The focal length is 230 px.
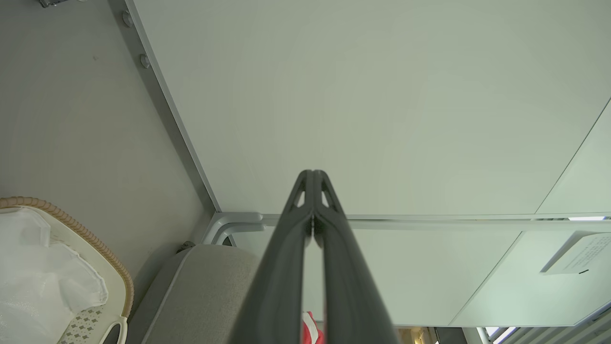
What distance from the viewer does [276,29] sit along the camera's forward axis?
49.6 cm

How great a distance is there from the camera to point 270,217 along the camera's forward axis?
88.2cm

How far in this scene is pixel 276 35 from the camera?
1.650ft

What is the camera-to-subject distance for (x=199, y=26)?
0.499 m

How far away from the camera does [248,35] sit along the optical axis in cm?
50.6

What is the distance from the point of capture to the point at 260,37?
0.507m

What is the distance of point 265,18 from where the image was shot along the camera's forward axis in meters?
0.484

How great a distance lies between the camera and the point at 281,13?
475 millimetres
